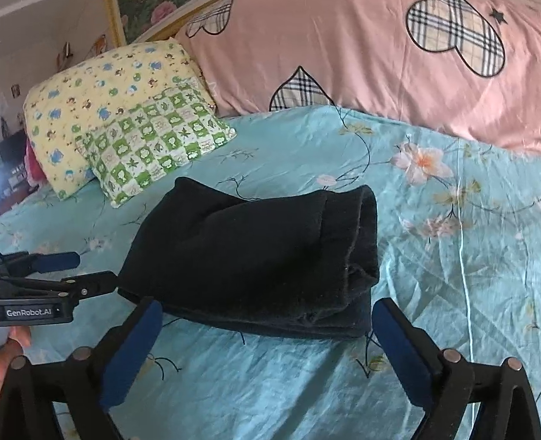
The point at x=236, y=316 from the point at x=433, y=314, distance (centimeters)? Tell me briefly.
Roughly 16.0 centimeters in a straight line.
How far away does the point at x=316, y=34 sit from the point where this was shot (centimeters)? Tell me briefly.
I'd say 42.6 centimeters.
How far is the point at x=433, y=314 from where the picture was taken (centimeters)? Tell me briefly.
The point at x=433, y=314 sits about 17.5 centimeters away.
How far from the camera would you say the point at x=347, y=291 is (centimeters)? Tell me briefly.
The camera is 15.4 centimeters from the point at x=347, y=291.
How much is the distance from the point at x=413, y=198 to the point at x=347, y=291 (centimeters)? Tell me briefly.
Around 22.8 centimeters, point to point.
